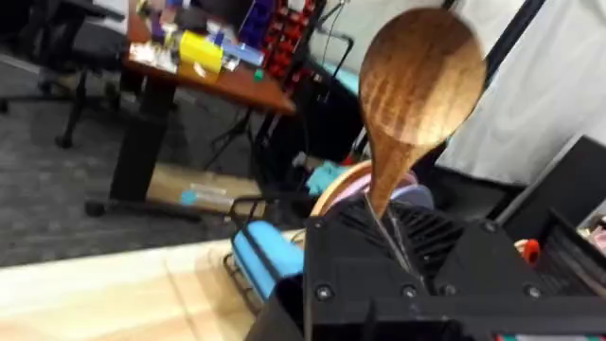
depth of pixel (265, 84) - 164 centimeters
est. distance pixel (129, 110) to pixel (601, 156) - 291 centimeters
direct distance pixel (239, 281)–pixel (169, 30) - 149 centimeters
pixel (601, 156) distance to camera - 170 centimeters
